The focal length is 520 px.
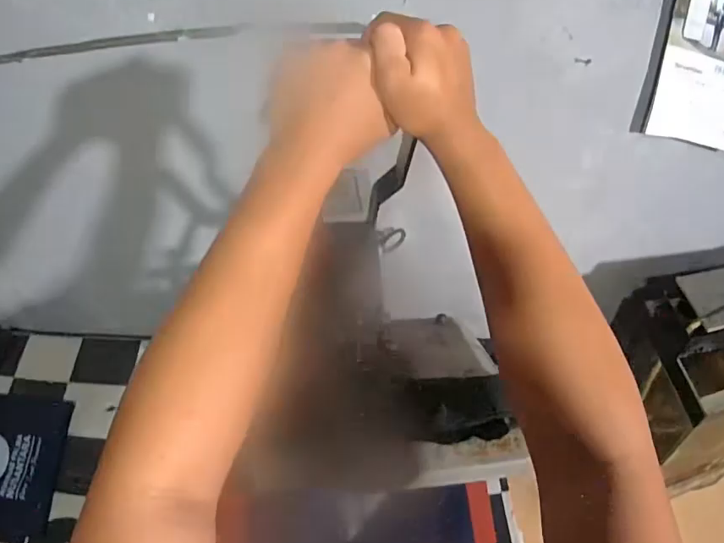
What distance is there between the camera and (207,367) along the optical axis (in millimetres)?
302

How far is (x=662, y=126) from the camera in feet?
2.984

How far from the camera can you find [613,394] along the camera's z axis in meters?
0.307

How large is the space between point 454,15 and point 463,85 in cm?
47.2

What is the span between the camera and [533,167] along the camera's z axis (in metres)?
1.003

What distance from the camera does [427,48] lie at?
34.8 centimetres

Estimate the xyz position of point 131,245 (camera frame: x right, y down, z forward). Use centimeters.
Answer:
(-44.9, -4.6, 94.1)

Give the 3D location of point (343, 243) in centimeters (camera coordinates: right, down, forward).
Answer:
(-2.7, -4.2, 77.5)

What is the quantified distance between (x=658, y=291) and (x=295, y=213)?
3.276 ft

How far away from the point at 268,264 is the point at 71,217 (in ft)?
2.505

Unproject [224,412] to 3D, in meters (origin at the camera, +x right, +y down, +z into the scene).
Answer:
(-0.084, 0.090, 0.311)

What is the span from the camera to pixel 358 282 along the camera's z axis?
2.557ft

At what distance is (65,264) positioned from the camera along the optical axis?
971 mm

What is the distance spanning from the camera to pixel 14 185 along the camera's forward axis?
843mm

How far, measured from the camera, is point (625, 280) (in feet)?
4.331

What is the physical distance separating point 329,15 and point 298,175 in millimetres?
501
